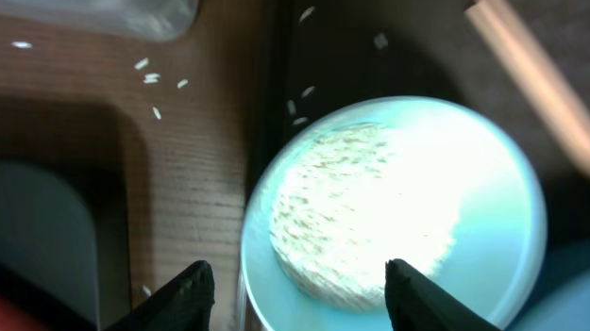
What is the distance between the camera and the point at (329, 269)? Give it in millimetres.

160 mm

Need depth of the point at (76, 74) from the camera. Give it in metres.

0.145 m

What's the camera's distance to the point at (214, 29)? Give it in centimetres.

14.6 cm

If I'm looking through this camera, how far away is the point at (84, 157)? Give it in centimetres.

15.2 cm

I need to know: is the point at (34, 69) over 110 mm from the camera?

yep

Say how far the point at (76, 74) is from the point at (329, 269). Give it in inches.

6.2 in

